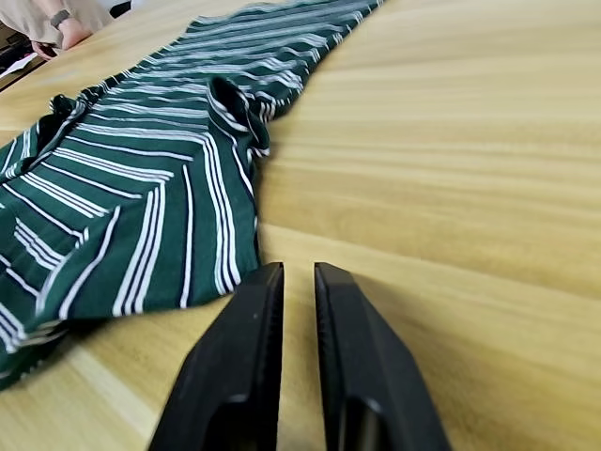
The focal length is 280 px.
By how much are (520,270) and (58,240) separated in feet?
0.794

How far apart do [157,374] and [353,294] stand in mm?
85

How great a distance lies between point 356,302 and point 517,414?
0.049 m

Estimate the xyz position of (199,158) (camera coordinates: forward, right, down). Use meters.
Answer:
(0.181, -0.064, -0.055)

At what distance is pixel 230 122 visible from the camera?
0.166m

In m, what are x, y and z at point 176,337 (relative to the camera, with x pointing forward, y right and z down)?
(0.117, -0.051, 0.038)

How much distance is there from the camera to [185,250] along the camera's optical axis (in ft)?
0.462

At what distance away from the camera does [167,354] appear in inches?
4.49

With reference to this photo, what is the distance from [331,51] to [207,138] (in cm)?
12.0

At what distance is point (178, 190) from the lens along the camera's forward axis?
17.0cm

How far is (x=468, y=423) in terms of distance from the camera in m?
0.074

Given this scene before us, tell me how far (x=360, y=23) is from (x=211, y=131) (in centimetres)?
15.8

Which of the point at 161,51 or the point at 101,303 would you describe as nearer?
the point at 101,303

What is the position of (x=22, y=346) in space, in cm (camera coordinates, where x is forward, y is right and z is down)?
(12.7, -12.6, 4.6)

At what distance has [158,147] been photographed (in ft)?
0.694

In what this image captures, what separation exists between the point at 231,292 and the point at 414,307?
7.2 centimetres

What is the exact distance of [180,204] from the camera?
0.162 metres

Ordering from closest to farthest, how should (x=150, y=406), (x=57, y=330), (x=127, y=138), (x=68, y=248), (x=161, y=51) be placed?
(x=150, y=406) < (x=57, y=330) < (x=68, y=248) < (x=127, y=138) < (x=161, y=51)

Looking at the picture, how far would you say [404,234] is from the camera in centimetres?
11.2

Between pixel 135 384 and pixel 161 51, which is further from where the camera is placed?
pixel 161 51

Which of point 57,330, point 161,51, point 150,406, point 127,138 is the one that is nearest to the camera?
point 150,406

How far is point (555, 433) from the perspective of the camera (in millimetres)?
66
